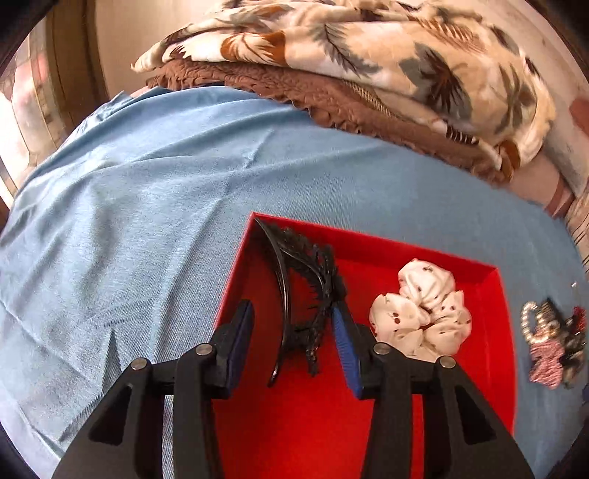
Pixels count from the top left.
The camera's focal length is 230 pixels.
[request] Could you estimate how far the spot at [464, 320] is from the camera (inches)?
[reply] about 4.9 in
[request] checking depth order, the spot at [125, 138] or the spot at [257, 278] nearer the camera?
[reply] the spot at [257, 278]
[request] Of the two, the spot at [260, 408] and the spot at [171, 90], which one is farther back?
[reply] the spot at [171, 90]
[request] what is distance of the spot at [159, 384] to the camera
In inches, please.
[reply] about 2.4 in
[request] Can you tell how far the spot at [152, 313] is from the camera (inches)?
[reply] about 5.4 in
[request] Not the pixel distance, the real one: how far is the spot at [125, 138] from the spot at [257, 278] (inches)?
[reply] about 12.9 in
